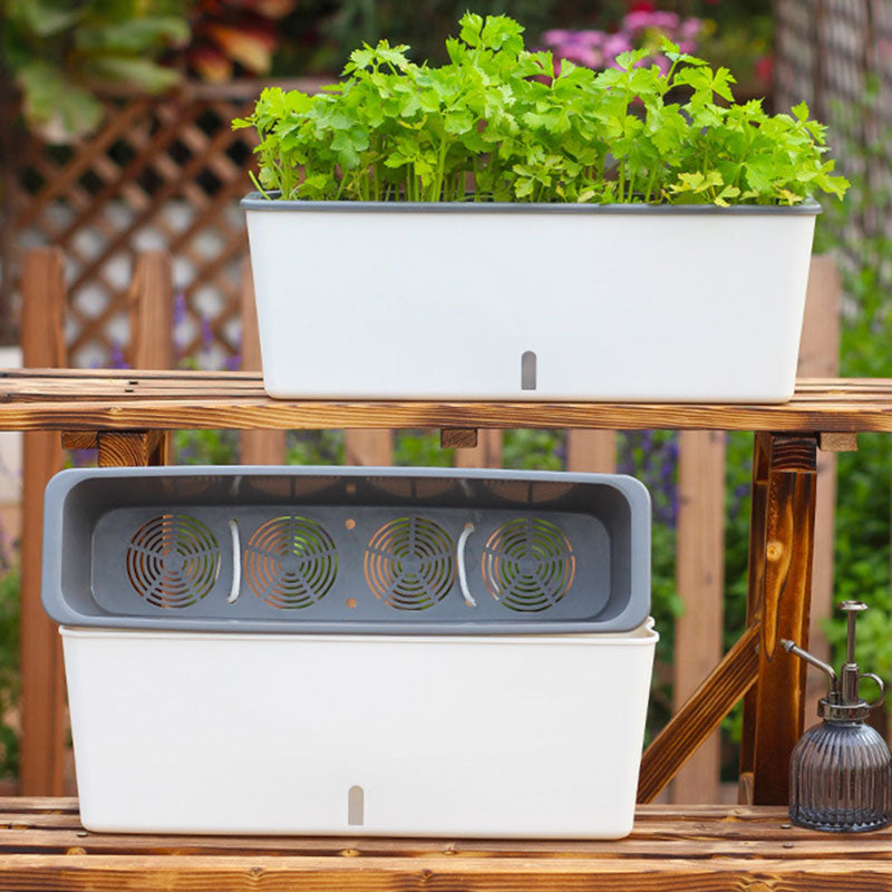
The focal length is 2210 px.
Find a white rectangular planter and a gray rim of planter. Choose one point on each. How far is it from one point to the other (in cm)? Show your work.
White rectangular planter: pixel (360, 730), depth ≈ 153.8 cm
Gray rim of planter: pixel (540, 209), depth ≈ 154.8 cm
Difference across the image ≈ 38.5 cm
Depth difference = 154.8 − 153.8 = 1.0 cm
Straight-line distance = √(difference across the image² + depth difference²) = √(38.5² + 1.0²) = 38.5 cm
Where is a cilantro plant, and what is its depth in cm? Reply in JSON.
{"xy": [532, 133], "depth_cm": 154.5}
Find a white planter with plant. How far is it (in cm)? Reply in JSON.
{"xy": [530, 228], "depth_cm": 155.8}
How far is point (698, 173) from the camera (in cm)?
154.6
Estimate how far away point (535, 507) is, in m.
1.610
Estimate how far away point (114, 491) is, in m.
1.608
